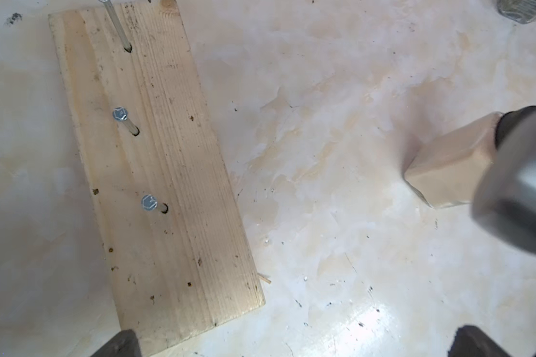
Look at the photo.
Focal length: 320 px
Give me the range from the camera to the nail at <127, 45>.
I'd say 207 mm.
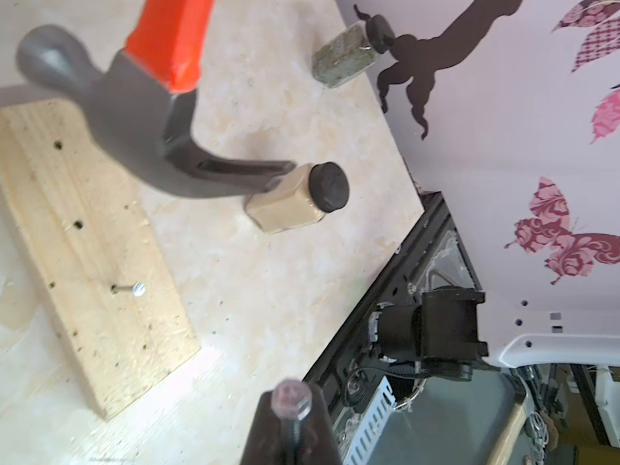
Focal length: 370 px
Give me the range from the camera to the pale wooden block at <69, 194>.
I'd say 253 mm.
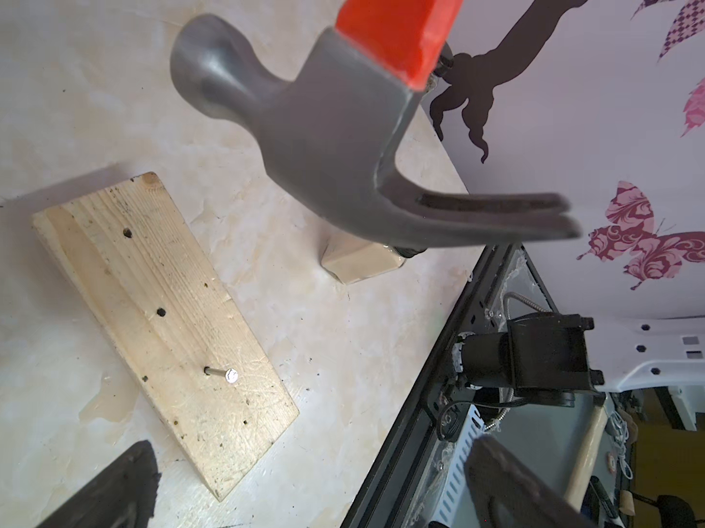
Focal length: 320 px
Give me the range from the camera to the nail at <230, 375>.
I'd say 223 mm.
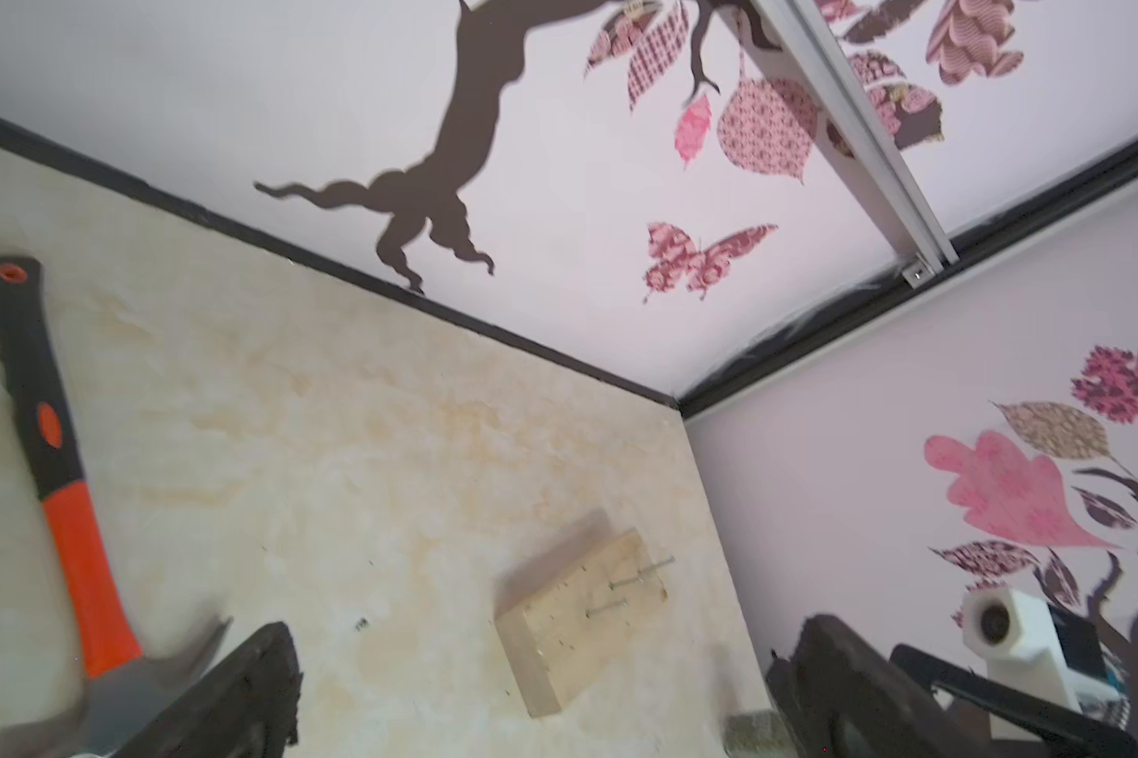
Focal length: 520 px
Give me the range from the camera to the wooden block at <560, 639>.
I'd say 447 mm.
